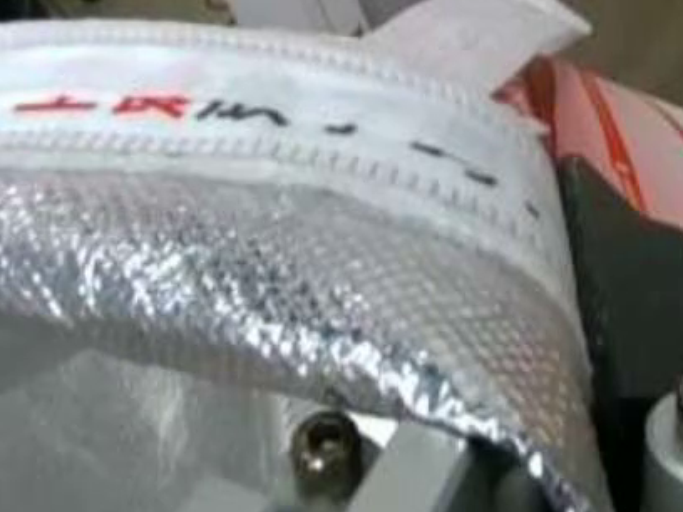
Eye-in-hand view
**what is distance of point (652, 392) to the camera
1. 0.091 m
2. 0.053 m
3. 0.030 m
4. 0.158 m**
1

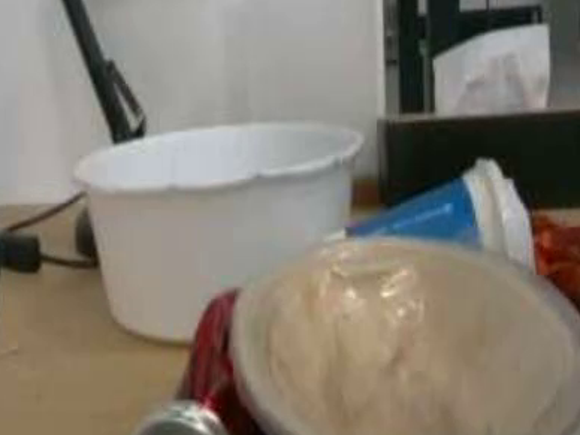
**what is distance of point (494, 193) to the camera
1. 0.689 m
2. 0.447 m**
2

